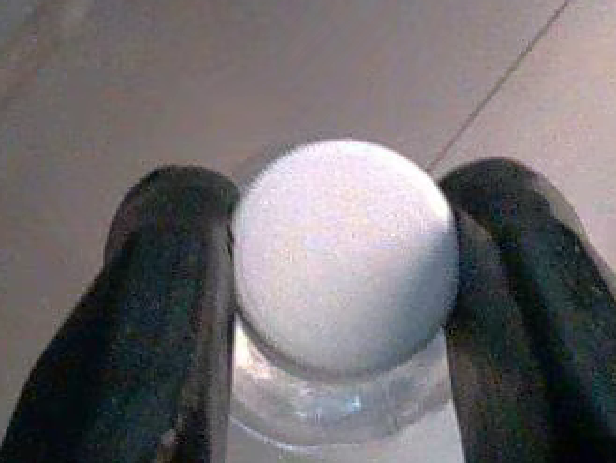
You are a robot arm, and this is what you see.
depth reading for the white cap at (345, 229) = 9 cm
